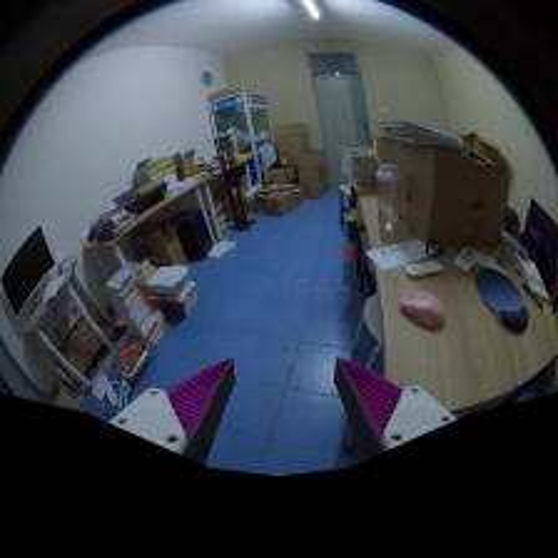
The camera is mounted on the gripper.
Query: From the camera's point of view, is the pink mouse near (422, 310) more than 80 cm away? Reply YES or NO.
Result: NO
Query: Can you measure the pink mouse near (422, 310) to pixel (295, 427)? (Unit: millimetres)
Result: 807 mm
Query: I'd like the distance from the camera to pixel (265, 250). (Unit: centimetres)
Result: 209.5 cm
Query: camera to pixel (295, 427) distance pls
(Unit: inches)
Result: 32.5 in
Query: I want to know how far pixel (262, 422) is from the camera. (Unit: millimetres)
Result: 862 mm
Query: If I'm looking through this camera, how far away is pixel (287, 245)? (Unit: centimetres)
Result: 210.5 cm
